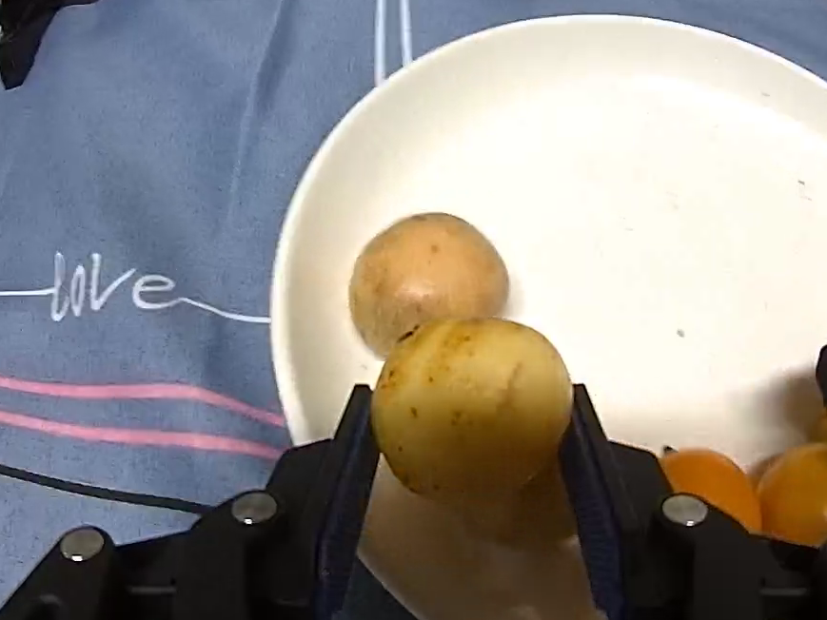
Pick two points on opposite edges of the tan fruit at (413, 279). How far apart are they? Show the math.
Actual span ≈ 4.3 cm
Opposite edges: (348, 304), (496, 250)
Span in the image = √((496 - 348)² + (304 - 250)²) = 158 px
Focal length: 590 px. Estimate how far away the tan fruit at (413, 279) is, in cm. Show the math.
Depth = focal length × actual span / span in the image = 590 × 4.3 / 158 = 16.1 cm
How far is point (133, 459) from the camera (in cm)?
14.8
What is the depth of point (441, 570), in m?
0.120
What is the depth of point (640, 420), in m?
0.161
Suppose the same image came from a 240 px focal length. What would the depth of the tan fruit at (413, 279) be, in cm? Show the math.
Depth = focal length × actual span / span in the image = 240 × 4.3 / 158 = 6.5 cm
